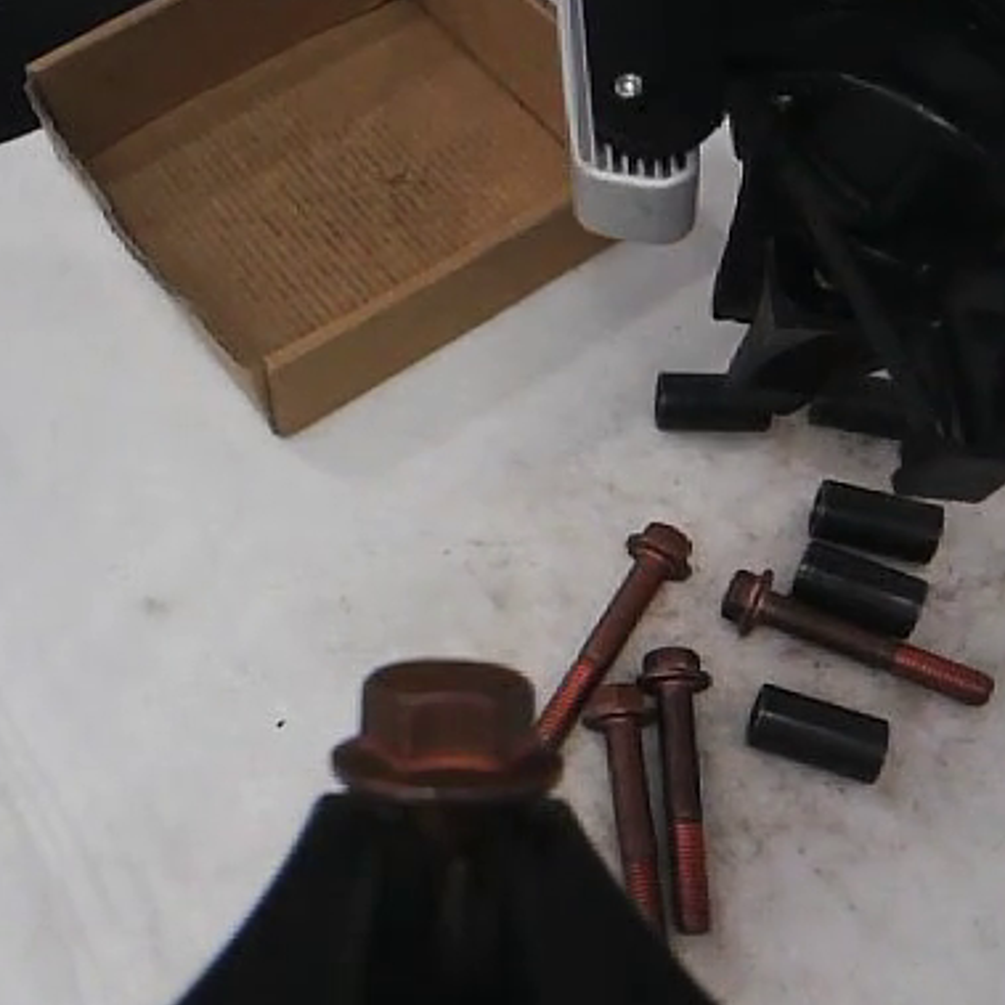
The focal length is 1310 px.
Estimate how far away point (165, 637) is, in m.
0.38
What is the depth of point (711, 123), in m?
0.24
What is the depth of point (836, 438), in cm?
40.6
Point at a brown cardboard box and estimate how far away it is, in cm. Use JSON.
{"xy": [316, 131], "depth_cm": 47.3}
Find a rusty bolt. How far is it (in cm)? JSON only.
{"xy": [674, 674], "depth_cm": 35.5}
